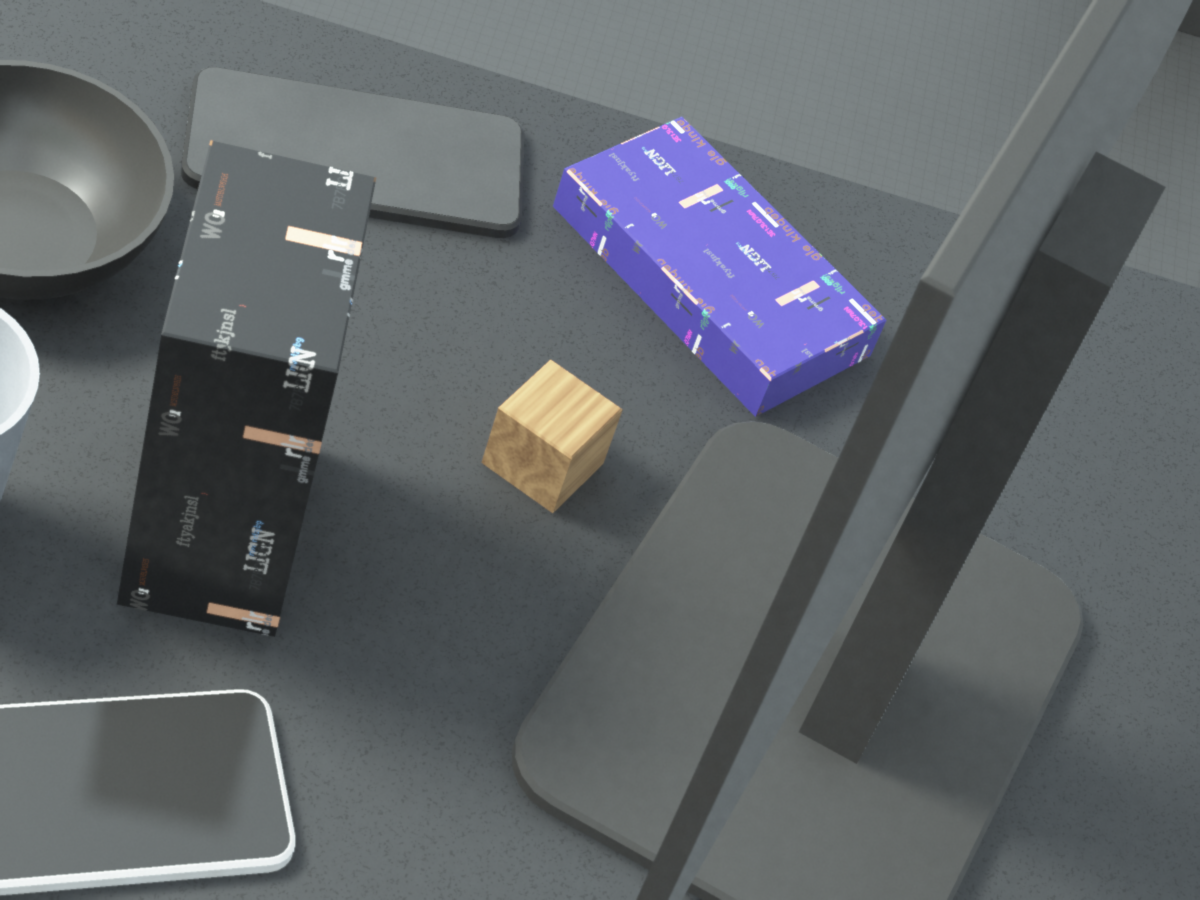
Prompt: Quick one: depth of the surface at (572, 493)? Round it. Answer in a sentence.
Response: As far as I can tell, the surface at (572, 493) is 115 centimetres from the camera.

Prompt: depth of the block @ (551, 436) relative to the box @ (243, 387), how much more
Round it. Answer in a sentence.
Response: The difference in camera distance, the block @ (551, 436) minus the box @ (243, 387), is 15 centimetres.

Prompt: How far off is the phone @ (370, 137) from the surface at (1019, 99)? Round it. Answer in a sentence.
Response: The surface at (1019, 99) and the phone @ (370, 137) sit about 158 centimetres from each other.

